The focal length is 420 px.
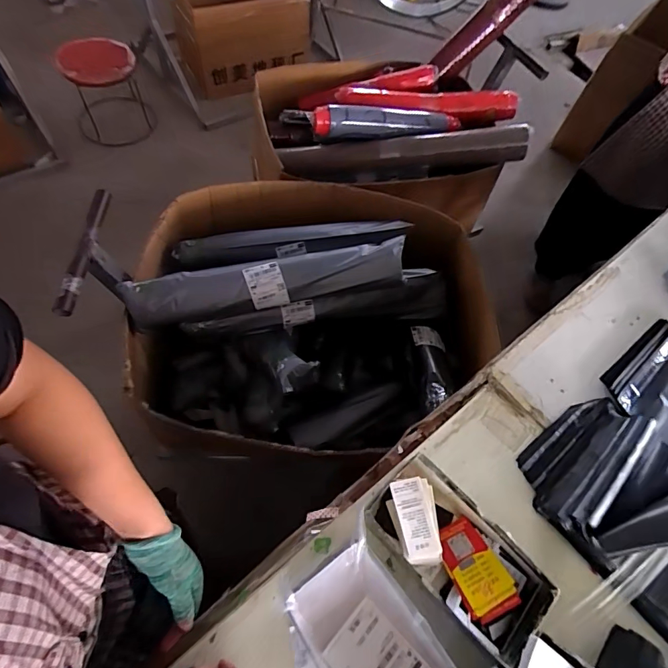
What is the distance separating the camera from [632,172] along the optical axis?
1258 millimetres

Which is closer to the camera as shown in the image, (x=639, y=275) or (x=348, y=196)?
(x=639, y=275)

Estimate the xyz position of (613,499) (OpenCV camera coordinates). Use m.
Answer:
(0.359, 0.213, 0.537)

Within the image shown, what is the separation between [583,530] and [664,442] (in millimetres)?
201

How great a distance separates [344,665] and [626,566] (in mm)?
368

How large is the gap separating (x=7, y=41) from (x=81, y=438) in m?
1.85

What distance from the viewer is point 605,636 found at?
505mm

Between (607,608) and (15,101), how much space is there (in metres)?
2.14

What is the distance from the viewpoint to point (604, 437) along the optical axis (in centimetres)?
61.1

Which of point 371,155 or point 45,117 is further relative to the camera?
point 45,117

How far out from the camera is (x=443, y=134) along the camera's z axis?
1251 mm

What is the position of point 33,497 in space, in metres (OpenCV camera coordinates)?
(-0.276, 0.150, 0.385)

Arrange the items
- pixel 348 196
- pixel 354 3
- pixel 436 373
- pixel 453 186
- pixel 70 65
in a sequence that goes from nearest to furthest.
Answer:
pixel 436 373, pixel 348 196, pixel 453 186, pixel 70 65, pixel 354 3

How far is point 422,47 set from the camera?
219.8 cm

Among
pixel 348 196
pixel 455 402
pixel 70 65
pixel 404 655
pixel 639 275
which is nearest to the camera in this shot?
pixel 404 655

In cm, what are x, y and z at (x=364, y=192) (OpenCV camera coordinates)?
(8.0, -37.4, 110.4)

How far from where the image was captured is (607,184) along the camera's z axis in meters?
1.32

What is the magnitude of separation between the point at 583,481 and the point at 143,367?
0.86m

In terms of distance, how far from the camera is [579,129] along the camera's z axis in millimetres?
2119

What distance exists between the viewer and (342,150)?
1258 mm

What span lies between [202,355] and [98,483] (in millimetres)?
665

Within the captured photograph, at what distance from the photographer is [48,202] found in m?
1.45

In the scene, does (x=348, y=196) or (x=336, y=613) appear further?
(x=348, y=196)
